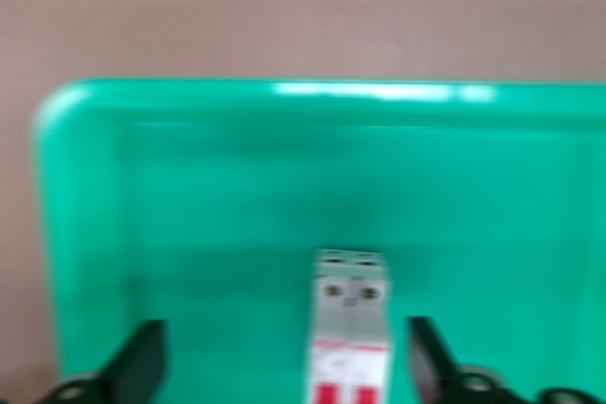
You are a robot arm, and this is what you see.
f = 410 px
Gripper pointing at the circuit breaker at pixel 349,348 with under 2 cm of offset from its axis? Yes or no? no
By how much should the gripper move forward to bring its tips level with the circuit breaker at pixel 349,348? 1.6 cm
